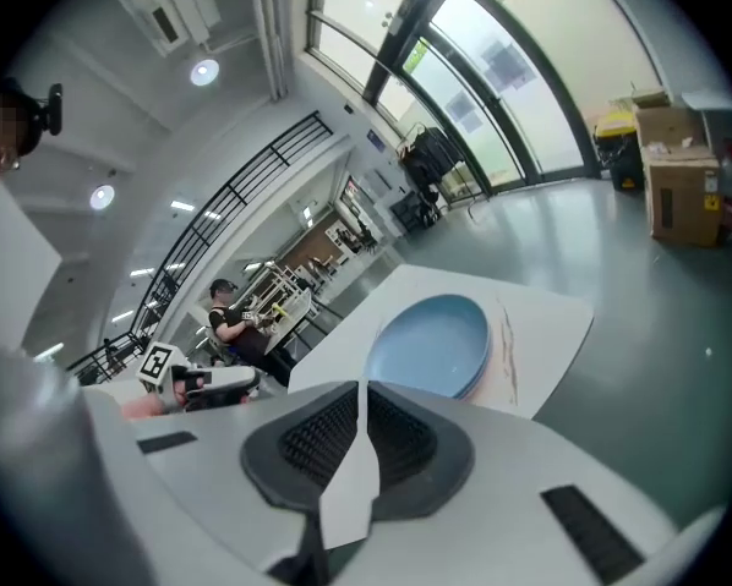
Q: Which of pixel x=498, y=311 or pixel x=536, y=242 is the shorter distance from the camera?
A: pixel x=498, y=311
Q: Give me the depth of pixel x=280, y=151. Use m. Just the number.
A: 3.43
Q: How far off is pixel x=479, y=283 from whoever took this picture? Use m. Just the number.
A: 0.39
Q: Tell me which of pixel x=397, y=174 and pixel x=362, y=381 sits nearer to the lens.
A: pixel x=362, y=381
